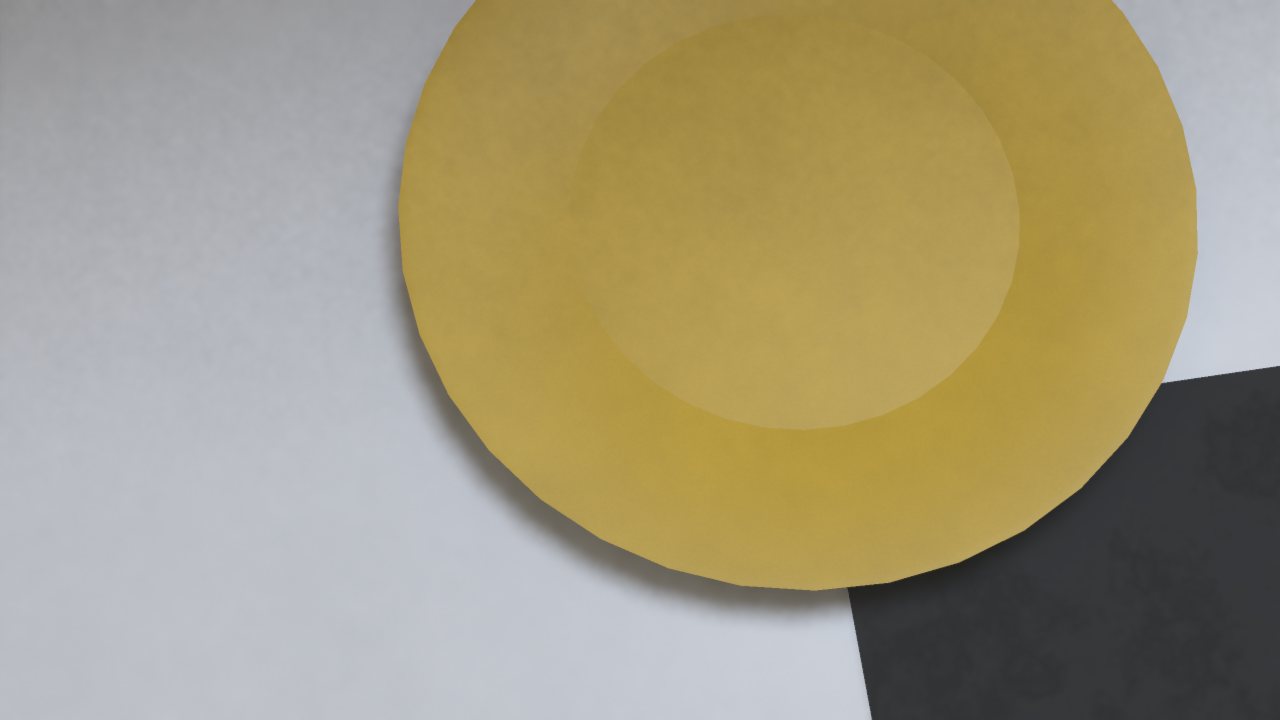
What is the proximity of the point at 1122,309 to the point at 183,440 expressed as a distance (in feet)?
0.967

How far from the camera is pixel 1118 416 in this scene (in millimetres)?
585

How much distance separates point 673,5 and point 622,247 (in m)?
0.087

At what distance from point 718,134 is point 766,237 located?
0.039 m

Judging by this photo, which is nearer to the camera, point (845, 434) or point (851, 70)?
point (845, 434)

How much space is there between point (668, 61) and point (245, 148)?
142 millimetres

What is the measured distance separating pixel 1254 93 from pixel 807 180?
0.152m

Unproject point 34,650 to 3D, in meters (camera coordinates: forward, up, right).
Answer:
(0.585, -0.088, -0.183)

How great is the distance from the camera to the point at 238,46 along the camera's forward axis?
65.0cm

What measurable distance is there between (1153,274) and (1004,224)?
0.049 meters

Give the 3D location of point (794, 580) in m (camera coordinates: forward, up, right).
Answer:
(0.569, -0.065, 0.045)

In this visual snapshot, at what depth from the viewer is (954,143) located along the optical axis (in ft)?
2.062

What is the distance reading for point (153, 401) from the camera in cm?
61.0

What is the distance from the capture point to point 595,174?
24.68 inches

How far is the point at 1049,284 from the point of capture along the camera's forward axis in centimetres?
60.8

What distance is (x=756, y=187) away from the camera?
62.4cm

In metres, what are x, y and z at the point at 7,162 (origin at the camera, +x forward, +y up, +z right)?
(0.637, 0.065, -0.208)

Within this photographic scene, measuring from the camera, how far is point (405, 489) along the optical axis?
0.599 m

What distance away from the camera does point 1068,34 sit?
2.065ft
